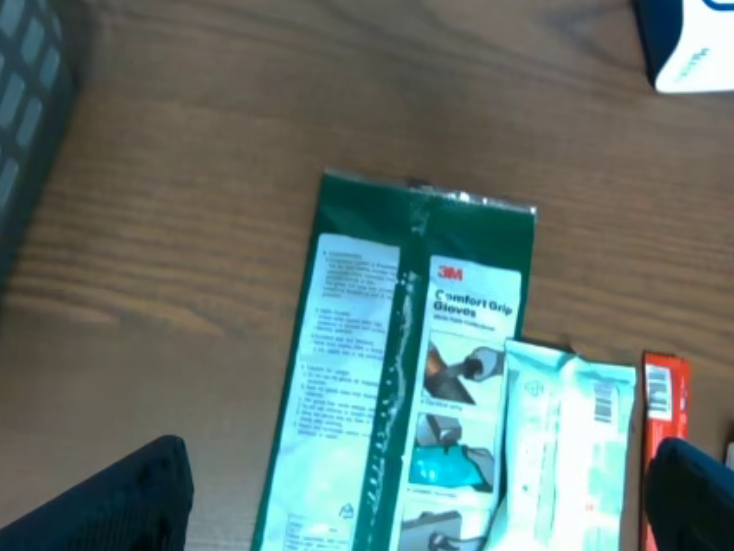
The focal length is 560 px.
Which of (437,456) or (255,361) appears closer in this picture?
(437,456)

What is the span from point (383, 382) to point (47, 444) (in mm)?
187

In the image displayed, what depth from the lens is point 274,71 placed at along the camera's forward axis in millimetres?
380

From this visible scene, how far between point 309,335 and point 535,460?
146 millimetres

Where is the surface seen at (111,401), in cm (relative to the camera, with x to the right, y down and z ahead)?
(-14.3, 7.1, 32.9)

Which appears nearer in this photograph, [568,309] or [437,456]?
[437,456]

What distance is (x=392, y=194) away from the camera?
14.12 inches

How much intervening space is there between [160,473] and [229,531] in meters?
0.256

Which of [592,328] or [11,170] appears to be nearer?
[11,170]

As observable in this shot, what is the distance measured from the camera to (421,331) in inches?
13.06

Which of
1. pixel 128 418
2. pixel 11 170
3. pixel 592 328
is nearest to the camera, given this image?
pixel 11 170

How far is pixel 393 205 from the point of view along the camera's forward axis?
35.6cm

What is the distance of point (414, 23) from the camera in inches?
15.49

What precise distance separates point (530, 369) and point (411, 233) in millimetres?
110

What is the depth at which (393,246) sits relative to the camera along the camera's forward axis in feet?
1.138

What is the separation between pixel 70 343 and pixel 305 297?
13.5 cm

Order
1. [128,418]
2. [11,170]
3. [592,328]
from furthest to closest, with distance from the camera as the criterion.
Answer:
[592,328] > [128,418] > [11,170]

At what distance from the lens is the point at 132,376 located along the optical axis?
33.2cm

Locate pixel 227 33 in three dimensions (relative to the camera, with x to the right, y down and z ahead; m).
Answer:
(-0.093, -0.163, 0.385)

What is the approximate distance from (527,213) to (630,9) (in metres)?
0.192

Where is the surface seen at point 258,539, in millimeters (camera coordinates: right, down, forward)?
(-57, 141, 307)

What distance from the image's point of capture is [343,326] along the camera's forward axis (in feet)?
1.087

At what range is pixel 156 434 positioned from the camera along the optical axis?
0.326m
